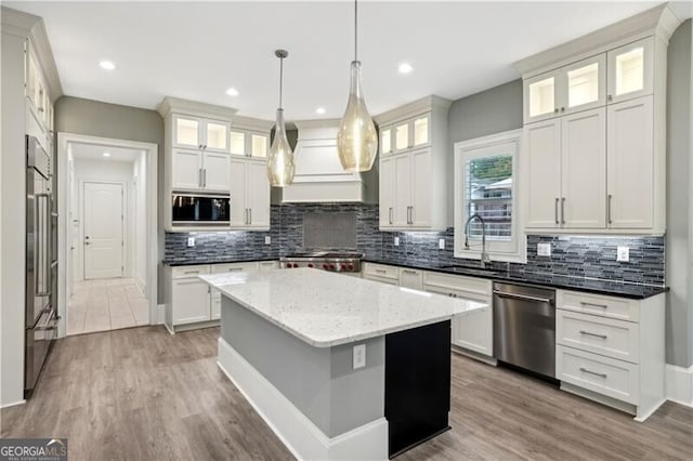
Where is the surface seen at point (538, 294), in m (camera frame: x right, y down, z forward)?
(1.59, 0.53, 3.07)

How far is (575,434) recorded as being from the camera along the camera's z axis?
235 cm

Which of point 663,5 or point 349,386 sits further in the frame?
point 663,5

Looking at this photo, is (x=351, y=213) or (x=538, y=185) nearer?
(x=538, y=185)

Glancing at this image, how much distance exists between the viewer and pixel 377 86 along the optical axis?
4.00 m

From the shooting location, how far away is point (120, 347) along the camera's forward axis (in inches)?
157

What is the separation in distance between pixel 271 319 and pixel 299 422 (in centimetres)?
69

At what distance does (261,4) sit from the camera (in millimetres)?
2537

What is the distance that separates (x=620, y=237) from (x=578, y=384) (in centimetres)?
122

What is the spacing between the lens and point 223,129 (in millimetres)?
4906

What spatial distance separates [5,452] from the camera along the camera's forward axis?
213cm

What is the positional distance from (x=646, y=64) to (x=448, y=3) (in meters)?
1.52

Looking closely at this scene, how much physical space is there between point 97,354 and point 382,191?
12.3 ft

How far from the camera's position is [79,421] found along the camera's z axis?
98.0 inches

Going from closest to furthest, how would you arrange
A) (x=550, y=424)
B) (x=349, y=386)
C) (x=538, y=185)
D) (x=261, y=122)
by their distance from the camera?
1. (x=349, y=386)
2. (x=550, y=424)
3. (x=538, y=185)
4. (x=261, y=122)

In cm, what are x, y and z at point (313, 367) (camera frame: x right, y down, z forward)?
(-18, 74, 202)

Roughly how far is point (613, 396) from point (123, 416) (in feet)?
11.3

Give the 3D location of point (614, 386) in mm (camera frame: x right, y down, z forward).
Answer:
(1902, 1110, 2639)

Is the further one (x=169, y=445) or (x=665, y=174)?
(x=665, y=174)

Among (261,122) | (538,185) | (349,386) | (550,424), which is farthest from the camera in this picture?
(261,122)

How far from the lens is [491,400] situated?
2.80m

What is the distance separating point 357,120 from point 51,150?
374 centimetres

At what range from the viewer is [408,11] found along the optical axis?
2600 mm
